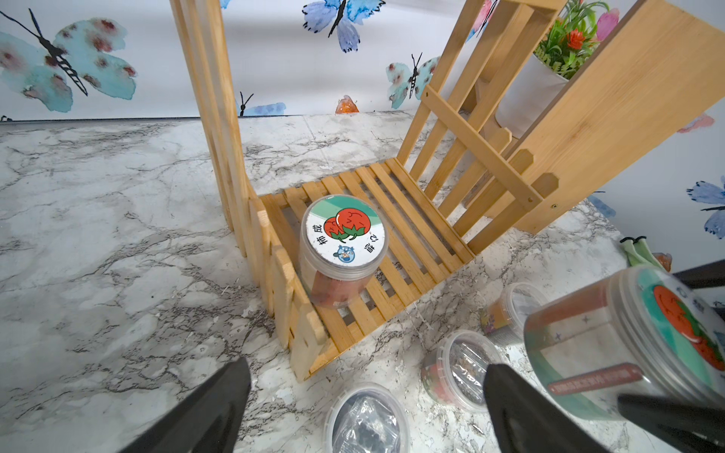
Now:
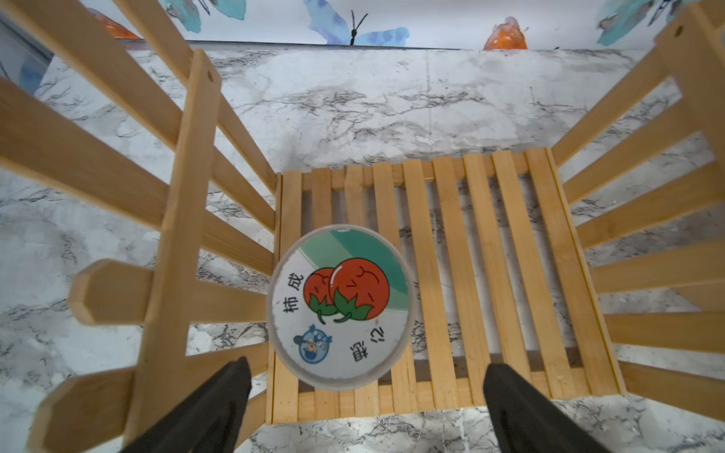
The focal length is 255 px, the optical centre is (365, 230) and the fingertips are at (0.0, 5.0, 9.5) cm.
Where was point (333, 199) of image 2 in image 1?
[283, 213]
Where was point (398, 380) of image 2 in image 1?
[379, 300]
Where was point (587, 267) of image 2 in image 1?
[436, 207]
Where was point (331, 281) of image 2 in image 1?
[337, 223]
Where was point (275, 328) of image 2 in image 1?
[319, 254]
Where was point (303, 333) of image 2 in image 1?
[337, 251]
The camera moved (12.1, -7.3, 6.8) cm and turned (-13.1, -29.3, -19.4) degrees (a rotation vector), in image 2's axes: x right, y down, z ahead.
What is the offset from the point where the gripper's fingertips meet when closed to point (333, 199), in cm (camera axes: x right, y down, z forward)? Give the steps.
Same point in image 1: (283, 213)
Lens distortion: small
Without the rotation = (283, 213) rotated by (13.1, 29.3, 19.4) degrees = (435, 149)
Disparity in x = 435 - 333 = 102 px
Pixels from centre = 435 - 365 = 70 px
Depth = (focal length * move right - pixels from centre * move ahead) / disparity = (255 * 12.1 - 70 * 6.8) / 102 = (3085.5 - 476) / 102 = 2609.5 / 102 = 25.6 cm
Right of the camera ≈ -3.3 cm
Down from the camera ≈ -2.9 cm
From the fingertips = (right, down, depth) - fingertips = (-3.3, -2.9, 25.6) - (0.0, 5.0, 9.5) = (-3.3, -7.9, 16.1) cm
Would the fingertips close on that exact spot? no
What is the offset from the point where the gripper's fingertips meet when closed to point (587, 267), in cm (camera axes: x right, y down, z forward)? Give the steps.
Same point in image 1: (436, 207)
Lens distortion: small, but non-square pixels can throw off triangulation
Estimated depth ≈ 22.4 cm
Right of the camera ≈ 19.6 cm
Down from the camera ≈ 3.0 cm
From the fingertips = (right, down, depth) - fingertips = (19.6, 3.0, 22.4) - (0.0, 5.0, 9.5) = (19.6, -2.0, 12.9) cm
Would the fingertips close on that exact spot? no
